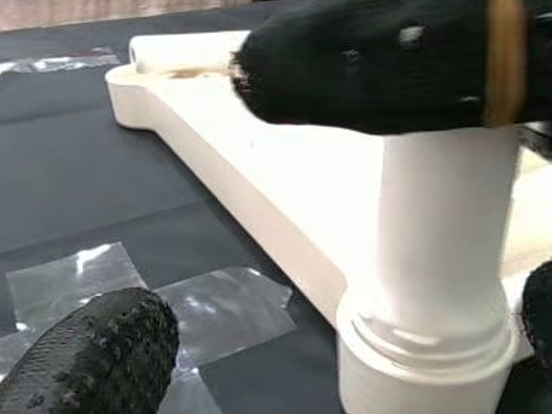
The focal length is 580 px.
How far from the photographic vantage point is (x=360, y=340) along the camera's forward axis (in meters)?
0.17

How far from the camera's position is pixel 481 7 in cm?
10.2

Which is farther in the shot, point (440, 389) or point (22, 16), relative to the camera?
point (22, 16)

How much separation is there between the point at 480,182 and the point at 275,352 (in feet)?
0.39

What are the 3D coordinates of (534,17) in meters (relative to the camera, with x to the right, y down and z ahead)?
(0.046, -0.033, 0.102)

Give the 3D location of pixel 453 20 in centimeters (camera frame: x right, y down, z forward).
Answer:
(3.1, -3.2, 10.2)

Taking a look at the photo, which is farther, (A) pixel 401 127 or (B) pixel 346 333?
(B) pixel 346 333

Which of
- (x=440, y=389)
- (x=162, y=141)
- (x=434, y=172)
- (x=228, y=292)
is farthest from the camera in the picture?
(x=162, y=141)

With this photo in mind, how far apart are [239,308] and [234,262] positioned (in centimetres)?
3.7

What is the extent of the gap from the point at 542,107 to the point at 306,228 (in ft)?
0.45

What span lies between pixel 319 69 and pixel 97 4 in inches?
49.80

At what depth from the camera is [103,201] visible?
0.34 m

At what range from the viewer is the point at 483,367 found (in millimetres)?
160

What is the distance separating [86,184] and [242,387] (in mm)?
203

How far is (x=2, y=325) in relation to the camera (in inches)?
9.72

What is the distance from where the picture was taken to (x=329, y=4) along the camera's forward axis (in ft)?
0.35

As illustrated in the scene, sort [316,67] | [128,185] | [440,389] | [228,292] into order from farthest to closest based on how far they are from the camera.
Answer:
[128,185] > [228,292] > [440,389] > [316,67]

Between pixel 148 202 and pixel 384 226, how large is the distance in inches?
8.25

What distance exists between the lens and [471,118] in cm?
11.1

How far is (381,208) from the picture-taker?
157mm

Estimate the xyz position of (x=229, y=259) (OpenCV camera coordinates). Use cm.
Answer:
(-2.2, 2.6, 28.3)

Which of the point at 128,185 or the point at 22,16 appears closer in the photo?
the point at 128,185

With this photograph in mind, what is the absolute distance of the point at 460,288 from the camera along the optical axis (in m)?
0.15
